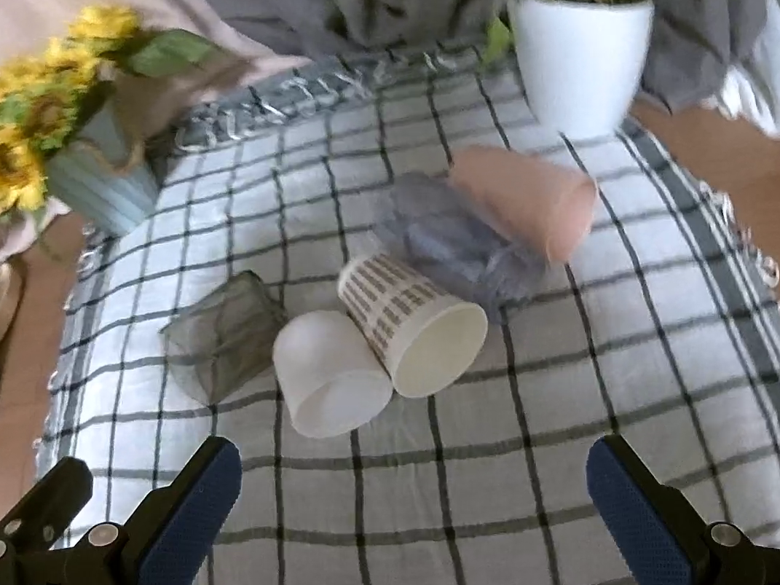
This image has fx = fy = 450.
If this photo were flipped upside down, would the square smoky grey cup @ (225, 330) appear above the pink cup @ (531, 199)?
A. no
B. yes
B. yes
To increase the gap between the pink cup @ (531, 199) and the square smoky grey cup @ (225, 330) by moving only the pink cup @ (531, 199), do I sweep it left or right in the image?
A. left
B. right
B. right
